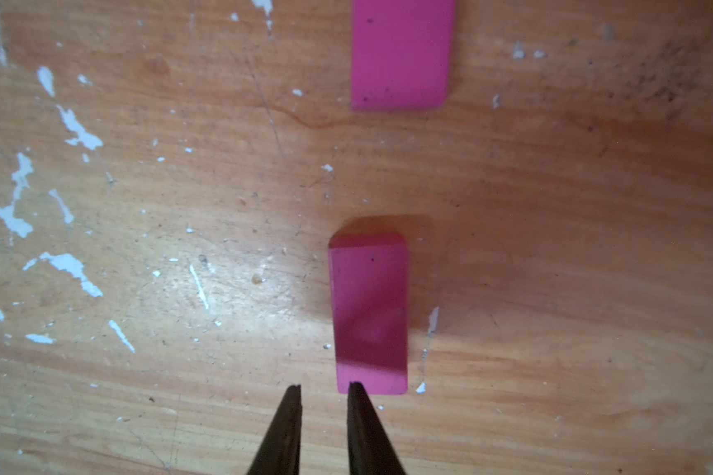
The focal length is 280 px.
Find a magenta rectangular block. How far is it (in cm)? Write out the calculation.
Pixel: (401, 35)
Endpoints: (351, 54), (448, 56)
Apparent span = √((448 − 351)² + (56 − 54)²) = 97 px
Real span ≈ 2.8 cm
Depth = focal length × real span / apparent span = 280 × 2.8 / 97 = 8.1 cm
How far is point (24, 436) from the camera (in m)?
0.163
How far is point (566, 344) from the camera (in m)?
0.117
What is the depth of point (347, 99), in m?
0.100
